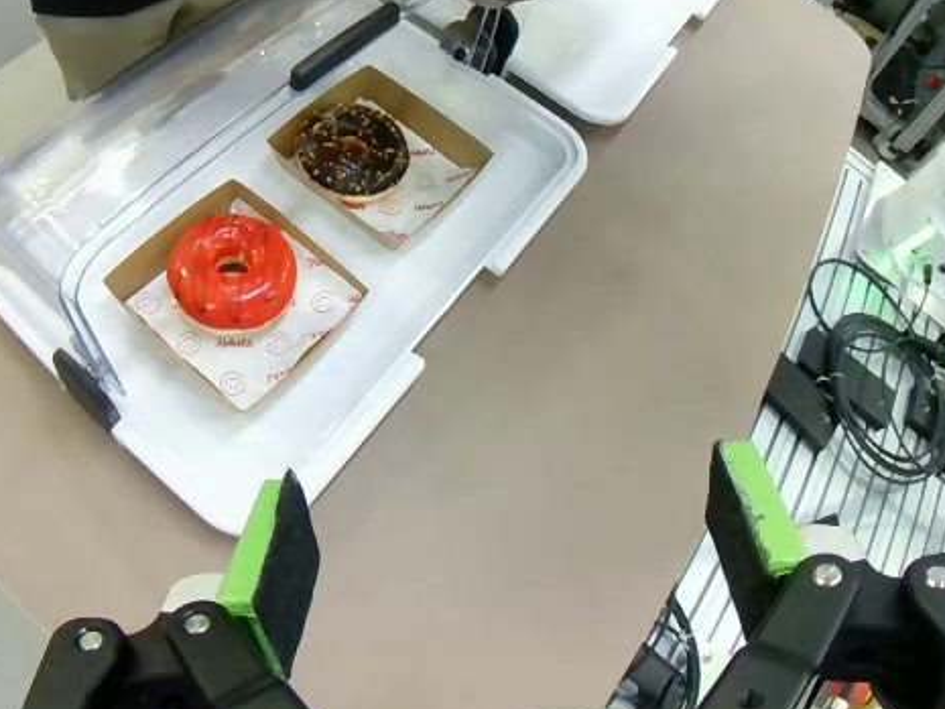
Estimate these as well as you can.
What is the Euclidean distance between the white display tray seen at (x=210, y=452) and the chocolate donut seen at (x=350, y=147)?
(A) 26.8 centimetres
(B) 181.9 centimetres
(C) 50.7 centimetres
(D) 96.1 centimetres
(A)

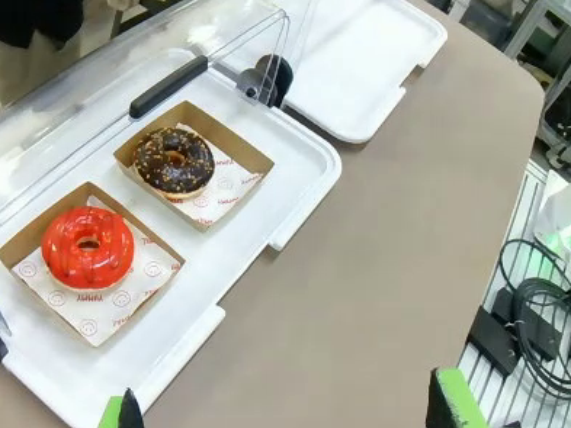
What is the Euclidean distance between the chocolate donut seen at (x=175, y=163) and the white display tray seen at (x=71, y=376)?
(A) 47.1 centimetres
(B) 26.5 centimetres
(B)

